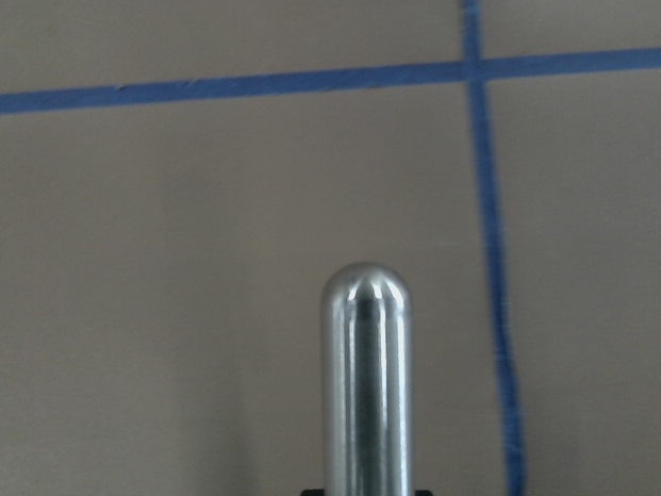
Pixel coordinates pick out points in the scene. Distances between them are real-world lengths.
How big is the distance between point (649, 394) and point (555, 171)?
122mm

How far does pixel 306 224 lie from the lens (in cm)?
24.3

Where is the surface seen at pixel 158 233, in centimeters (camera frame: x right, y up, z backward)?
(-8.4, 0.7, -24.1)

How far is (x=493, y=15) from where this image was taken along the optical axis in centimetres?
24.6

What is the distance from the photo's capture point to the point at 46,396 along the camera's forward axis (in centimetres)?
24.0

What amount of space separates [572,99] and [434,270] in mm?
110

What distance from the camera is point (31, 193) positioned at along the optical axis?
24.0 cm

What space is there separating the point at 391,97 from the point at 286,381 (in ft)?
0.488

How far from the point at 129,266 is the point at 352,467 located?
162mm

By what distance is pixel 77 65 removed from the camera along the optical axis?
241 mm

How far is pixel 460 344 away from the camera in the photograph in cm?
24.6

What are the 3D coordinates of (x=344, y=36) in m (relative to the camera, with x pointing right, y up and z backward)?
(0.007, 0.104, -0.244)

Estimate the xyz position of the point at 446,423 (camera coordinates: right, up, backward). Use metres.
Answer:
(0.058, -0.088, -0.246)

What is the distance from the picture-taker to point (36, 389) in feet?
0.787

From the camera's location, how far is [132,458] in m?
0.240

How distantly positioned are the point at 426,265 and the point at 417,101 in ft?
0.266

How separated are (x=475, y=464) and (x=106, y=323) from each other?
0.195 meters

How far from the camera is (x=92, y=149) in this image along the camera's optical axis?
9.49 inches
